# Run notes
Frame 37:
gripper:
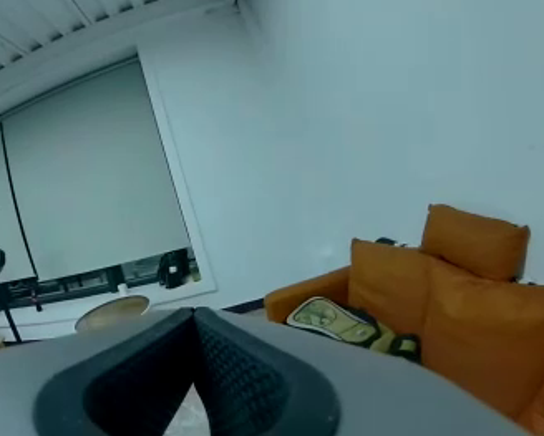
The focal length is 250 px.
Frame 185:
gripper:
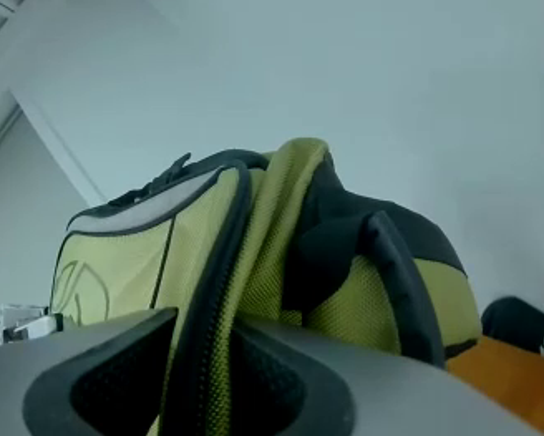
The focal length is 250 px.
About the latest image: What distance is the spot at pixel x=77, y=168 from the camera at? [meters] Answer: 1.12 meters
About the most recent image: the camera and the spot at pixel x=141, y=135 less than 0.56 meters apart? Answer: no
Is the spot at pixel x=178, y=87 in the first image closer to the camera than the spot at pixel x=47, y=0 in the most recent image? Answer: no
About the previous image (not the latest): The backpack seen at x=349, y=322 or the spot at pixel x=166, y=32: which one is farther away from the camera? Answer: the spot at pixel x=166, y=32
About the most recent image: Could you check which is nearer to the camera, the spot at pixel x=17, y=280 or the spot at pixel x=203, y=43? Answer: the spot at pixel x=203, y=43
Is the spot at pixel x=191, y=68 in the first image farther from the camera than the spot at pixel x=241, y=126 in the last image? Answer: yes
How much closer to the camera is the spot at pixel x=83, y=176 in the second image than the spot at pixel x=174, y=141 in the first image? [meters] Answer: 0.68 meters
